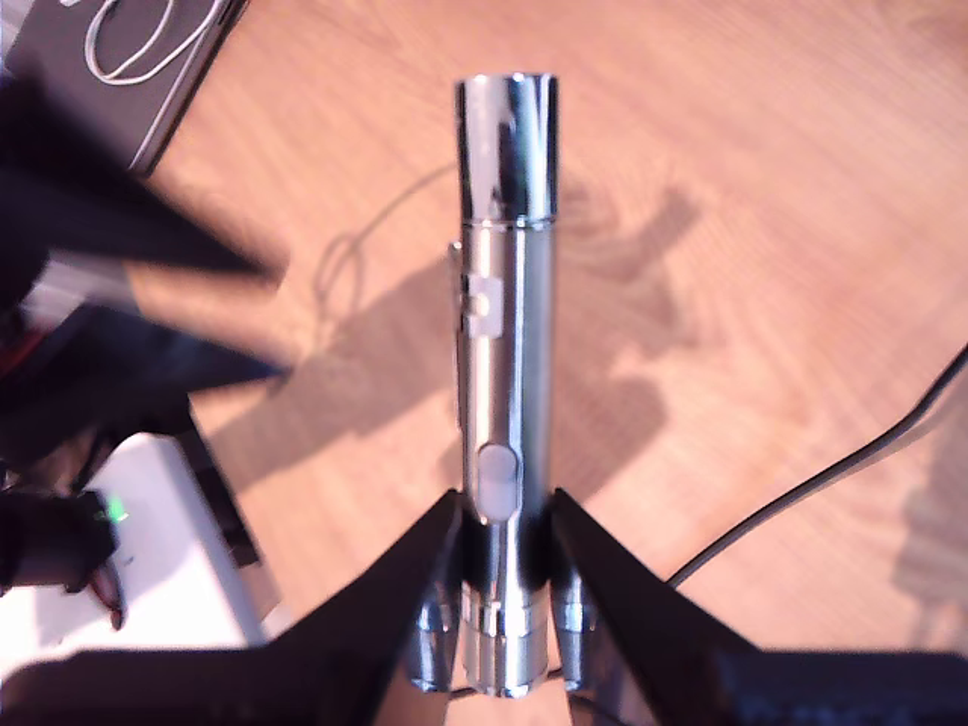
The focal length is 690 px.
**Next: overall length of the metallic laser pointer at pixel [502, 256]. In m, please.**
It's about 0.105m long.

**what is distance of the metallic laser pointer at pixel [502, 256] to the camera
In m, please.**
Approximately 0.105m.

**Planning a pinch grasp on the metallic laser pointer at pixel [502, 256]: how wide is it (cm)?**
Probably around 1.5cm.

